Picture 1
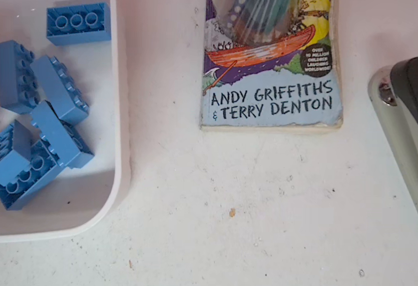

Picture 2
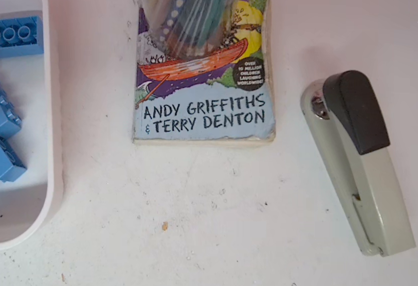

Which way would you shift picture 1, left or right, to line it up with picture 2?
left
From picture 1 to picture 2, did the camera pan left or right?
right
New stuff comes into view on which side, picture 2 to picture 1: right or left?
left
